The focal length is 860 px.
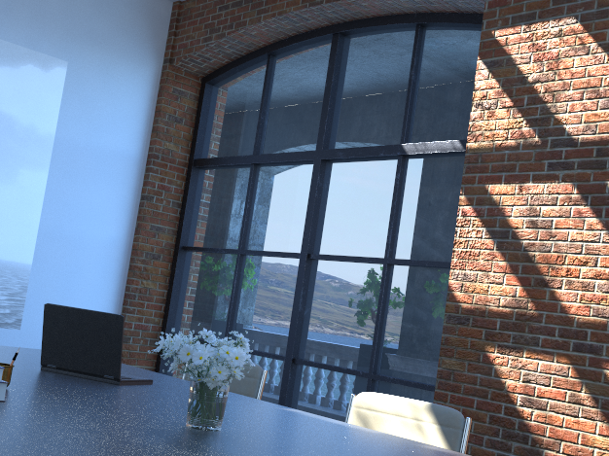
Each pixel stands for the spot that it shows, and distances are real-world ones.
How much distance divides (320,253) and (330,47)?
5.74ft

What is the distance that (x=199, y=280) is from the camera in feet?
26.1

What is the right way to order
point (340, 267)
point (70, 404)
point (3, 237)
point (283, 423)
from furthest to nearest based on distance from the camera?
point (3, 237)
point (340, 267)
point (283, 423)
point (70, 404)

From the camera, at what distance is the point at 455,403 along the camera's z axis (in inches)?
199

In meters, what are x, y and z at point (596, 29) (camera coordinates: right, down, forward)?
(1.62, -1.10, 4.82)

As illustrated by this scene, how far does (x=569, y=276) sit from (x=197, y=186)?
4.38 metres

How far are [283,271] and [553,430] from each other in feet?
9.93

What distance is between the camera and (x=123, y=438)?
2195 mm

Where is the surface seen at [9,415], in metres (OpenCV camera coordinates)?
(-0.79, 0.50, 2.28)

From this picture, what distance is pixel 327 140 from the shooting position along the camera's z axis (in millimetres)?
6974

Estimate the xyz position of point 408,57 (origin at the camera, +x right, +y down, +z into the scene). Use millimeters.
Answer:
(780, -1283, 6517)

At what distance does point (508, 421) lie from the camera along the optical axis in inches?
188

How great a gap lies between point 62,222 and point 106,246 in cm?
49

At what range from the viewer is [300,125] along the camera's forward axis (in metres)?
7.30

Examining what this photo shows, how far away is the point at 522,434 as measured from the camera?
470 cm

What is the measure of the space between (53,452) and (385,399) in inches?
75.8

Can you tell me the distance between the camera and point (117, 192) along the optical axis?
25.8ft

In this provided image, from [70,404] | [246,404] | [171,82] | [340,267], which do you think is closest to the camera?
[70,404]

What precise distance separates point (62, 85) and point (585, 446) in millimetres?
5256

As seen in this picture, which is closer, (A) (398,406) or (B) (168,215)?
(A) (398,406)

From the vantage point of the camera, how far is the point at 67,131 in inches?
297

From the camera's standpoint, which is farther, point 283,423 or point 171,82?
point 171,82

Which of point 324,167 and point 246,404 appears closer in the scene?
point 246,404
